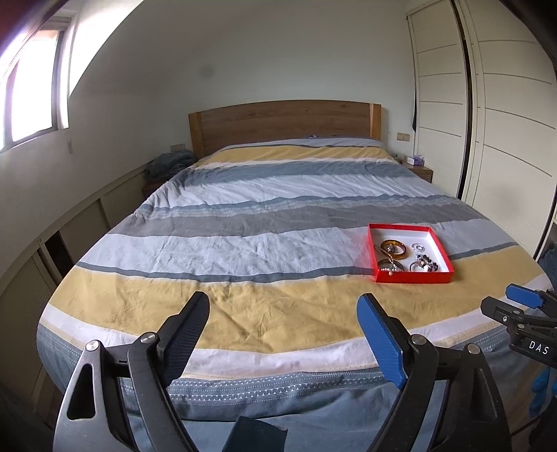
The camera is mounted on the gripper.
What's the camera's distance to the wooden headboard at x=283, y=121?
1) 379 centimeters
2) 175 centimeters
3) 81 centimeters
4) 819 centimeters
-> 2
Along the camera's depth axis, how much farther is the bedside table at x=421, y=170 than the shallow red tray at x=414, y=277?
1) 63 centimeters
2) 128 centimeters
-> 2
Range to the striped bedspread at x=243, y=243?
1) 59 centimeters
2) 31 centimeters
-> 1
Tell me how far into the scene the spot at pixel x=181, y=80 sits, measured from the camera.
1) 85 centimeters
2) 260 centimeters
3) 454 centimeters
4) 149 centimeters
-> 4
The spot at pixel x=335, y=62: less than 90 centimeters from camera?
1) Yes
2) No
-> 2
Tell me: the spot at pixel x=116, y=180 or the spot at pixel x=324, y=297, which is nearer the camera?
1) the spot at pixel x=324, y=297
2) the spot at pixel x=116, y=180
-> 1
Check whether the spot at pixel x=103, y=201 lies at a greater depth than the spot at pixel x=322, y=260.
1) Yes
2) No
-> 1
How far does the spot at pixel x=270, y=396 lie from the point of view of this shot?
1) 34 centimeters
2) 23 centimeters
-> 2
